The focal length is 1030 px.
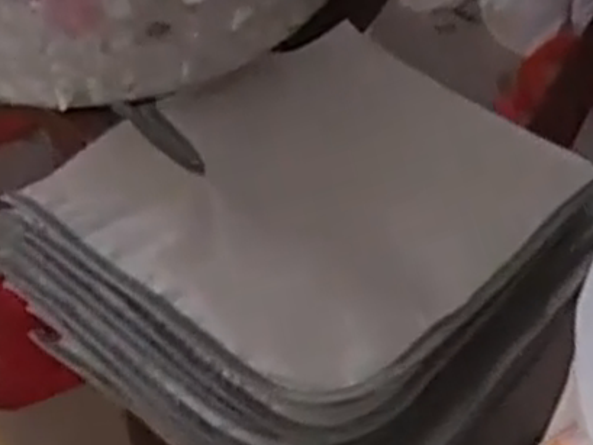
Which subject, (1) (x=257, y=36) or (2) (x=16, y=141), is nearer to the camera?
(1) (x=257, y=36)

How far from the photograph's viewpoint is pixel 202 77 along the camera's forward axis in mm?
677

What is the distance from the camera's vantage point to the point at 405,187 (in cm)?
64.8

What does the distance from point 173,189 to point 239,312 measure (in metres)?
0.122

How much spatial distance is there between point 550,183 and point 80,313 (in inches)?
11.83

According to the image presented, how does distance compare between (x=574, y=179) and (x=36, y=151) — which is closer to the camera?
(x=574, y=179)

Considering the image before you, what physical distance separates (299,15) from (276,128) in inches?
3.20

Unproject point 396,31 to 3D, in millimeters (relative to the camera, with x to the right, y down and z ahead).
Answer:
(124, -238, 1289)

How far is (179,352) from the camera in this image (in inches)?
22.10

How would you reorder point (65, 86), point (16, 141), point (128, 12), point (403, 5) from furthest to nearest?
1. point (403, 5)
2. point (16, 141)
3. point (65, 86)
4. point (128, 12)

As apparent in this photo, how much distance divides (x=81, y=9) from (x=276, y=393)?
0.759 feet

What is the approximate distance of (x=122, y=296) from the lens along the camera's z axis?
0.574m

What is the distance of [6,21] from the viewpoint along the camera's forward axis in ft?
1.887

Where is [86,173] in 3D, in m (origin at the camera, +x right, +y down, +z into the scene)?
(-0.130, -0.030, 0.630)

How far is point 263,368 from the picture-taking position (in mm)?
543

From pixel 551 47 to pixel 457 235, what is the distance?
70.6cm

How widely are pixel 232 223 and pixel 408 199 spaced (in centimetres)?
10.8

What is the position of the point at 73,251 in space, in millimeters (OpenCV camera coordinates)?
(-130, 17, 597)

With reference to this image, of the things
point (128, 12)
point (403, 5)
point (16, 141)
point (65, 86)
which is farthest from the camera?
point (403, 5)

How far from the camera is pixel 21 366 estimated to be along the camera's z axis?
1.075 metres

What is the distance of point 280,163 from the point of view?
0.663 metres

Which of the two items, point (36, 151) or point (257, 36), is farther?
point (36, 151)

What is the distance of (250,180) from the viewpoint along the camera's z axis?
25.82 inches
